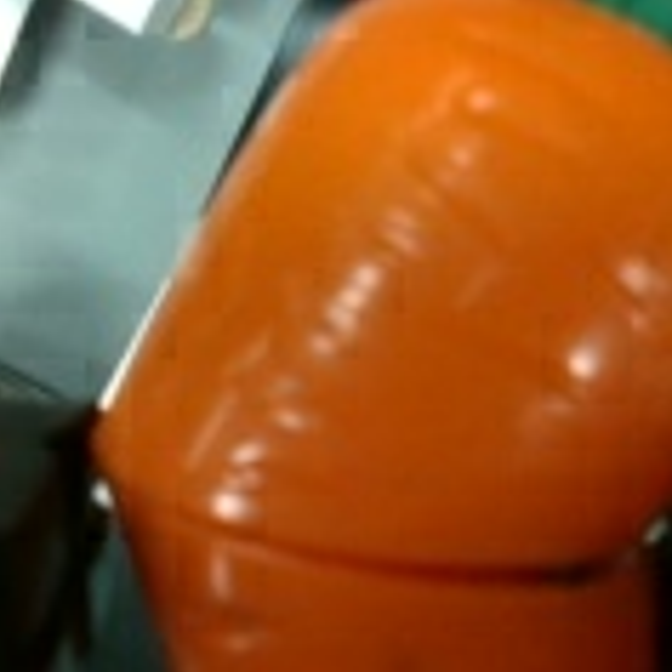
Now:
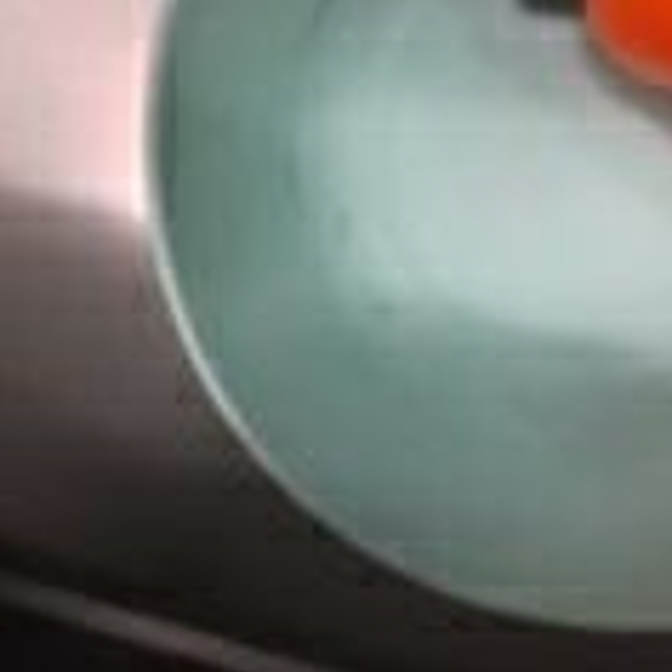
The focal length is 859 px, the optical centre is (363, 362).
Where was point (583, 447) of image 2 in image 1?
out of view
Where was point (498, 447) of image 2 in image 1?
out of view
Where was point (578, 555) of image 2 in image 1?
out of view
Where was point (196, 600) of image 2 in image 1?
out of view
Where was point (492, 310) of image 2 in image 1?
out of view
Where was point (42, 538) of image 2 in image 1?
out of view
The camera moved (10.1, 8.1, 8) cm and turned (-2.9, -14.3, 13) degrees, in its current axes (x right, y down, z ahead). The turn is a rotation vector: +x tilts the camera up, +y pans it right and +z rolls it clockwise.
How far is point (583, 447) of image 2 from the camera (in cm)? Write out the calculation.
Match in image 1: out of view, so can't triangulate
Depth: about 15.4 cm
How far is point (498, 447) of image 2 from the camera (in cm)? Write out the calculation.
Match in image 1: out of view, so can't triangulate
Depth: about 15.4 cm
